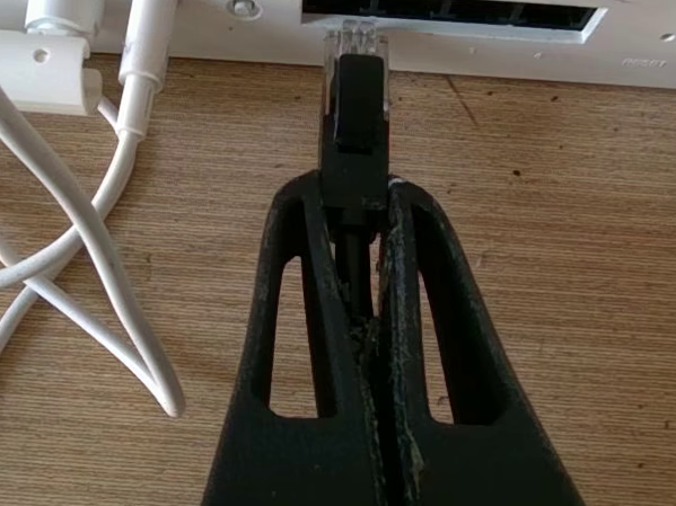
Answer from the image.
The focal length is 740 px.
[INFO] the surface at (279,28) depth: 13.6 cm
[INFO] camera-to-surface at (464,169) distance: 14.8 cm
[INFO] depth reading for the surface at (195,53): 14.5 cm
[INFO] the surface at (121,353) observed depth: 13.0 cm
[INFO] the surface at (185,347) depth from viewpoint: 13.4 cm
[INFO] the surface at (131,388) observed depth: 13.1 cm
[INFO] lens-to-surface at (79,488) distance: 12.5 cm
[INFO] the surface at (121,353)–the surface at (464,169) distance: 7.6 cm
